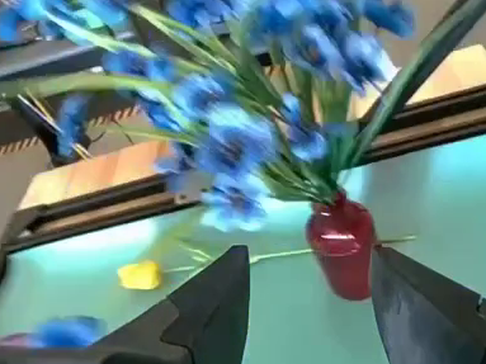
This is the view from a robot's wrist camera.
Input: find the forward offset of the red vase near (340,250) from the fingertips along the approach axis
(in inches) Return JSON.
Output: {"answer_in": 7.8}
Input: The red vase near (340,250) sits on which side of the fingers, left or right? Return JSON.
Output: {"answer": "right"}
